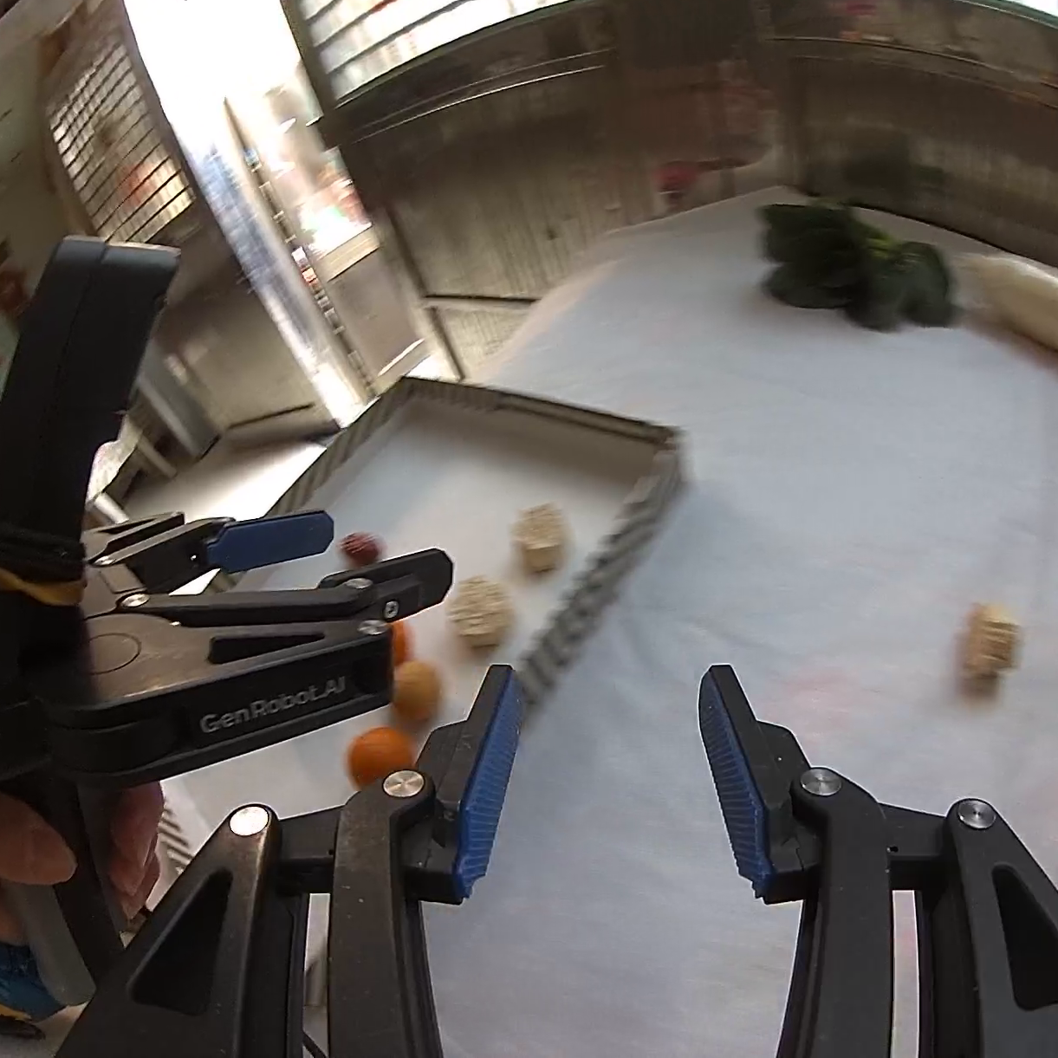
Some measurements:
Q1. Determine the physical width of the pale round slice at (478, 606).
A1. about 3.0 centimeters

